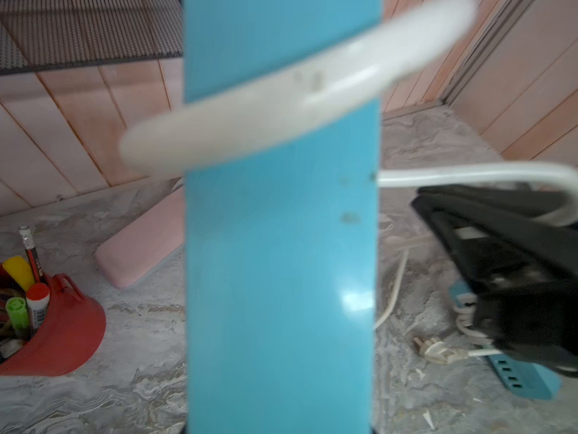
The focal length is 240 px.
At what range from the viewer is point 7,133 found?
0.266 meters

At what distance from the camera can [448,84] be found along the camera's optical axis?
71.2cm

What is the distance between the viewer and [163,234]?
1.102ft

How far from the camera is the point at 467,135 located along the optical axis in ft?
2.155

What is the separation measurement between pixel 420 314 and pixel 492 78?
0.605 m

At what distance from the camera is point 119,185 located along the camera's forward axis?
1.322ft

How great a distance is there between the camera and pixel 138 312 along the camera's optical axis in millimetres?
318

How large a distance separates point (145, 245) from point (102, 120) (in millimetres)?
167

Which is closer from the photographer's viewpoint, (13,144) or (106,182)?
(13,144)

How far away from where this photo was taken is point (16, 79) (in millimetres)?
241

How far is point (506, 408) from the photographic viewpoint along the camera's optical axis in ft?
1.154

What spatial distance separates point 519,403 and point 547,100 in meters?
0.591

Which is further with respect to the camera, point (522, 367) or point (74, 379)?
point (522, 367)

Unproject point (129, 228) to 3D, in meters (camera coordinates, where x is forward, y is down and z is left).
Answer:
(0.332, 0.015, 0.227)

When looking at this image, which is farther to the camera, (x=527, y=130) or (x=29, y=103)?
(x=527, y=130)

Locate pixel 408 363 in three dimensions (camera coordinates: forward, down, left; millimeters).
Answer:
(354, 196, -170)

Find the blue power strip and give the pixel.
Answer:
(279, 263)

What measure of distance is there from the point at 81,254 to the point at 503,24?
3.128 feet
